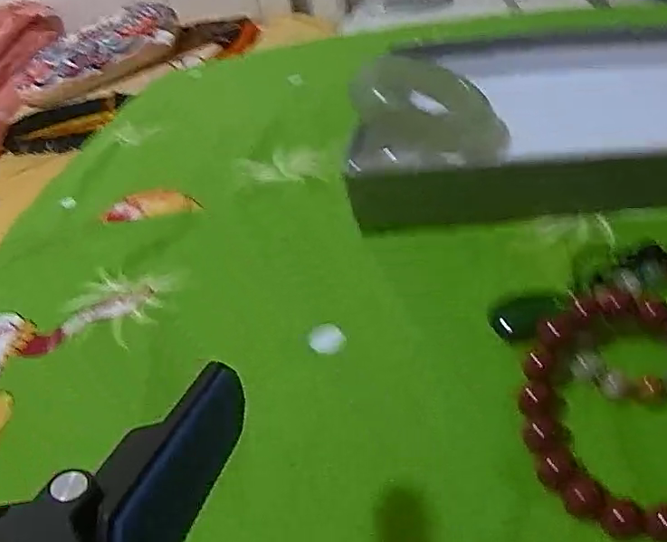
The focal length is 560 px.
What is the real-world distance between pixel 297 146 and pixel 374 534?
0.24m

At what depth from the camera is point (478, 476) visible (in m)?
0.15

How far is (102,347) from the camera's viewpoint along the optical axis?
234 millimetres

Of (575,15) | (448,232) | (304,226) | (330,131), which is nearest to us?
(448,232)

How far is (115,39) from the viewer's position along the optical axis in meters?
0.94

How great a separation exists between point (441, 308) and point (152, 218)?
0.18 meters

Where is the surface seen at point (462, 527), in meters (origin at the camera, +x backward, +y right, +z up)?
(-0.138, 0.031, -0.071)

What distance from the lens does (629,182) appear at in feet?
0.67

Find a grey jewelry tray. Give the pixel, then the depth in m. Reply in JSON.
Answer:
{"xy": [640, 172], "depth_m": 0.199}

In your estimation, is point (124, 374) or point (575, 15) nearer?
point (124, 374)

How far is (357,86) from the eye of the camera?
265mm

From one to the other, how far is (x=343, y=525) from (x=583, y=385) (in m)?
0.09

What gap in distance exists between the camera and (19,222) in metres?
0.36

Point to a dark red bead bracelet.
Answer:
[567,464]

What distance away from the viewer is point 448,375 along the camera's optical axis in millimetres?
180

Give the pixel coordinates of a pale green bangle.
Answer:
[433, 113]

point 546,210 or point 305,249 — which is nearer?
point 546,210

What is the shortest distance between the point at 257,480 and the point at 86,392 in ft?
0.31

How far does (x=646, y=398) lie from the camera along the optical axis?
0.478 ft

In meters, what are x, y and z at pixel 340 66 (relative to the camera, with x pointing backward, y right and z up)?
(-0.442, 0.002, 0.168)
